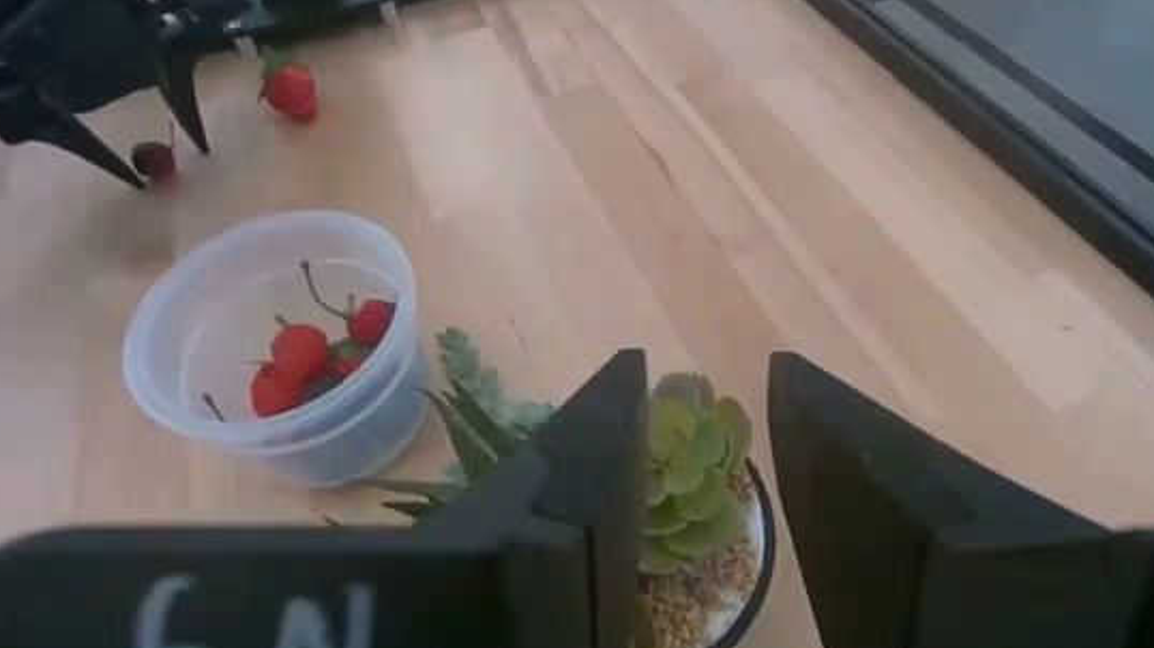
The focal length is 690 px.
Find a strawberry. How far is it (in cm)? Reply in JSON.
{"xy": [288, 80], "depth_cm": 45.8}
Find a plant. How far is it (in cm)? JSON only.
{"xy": [698, 423], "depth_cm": 24.2}
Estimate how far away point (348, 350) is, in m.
0.317
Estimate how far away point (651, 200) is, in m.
0.423
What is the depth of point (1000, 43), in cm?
219.7
